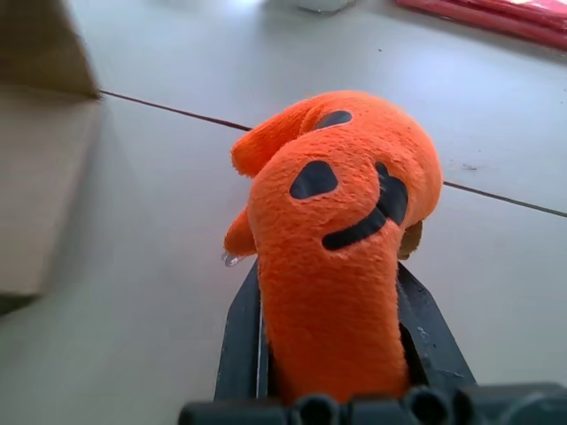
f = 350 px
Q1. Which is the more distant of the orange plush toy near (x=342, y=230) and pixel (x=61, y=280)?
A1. pixel (x=61, y=280)

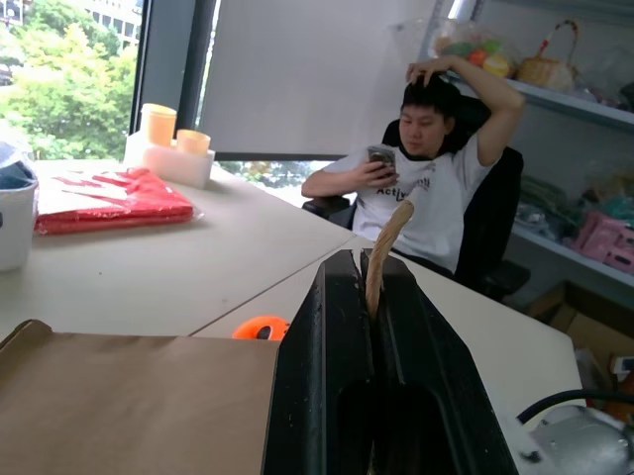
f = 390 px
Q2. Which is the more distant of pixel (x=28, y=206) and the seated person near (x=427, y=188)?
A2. the seated person near (x=427, y=188)

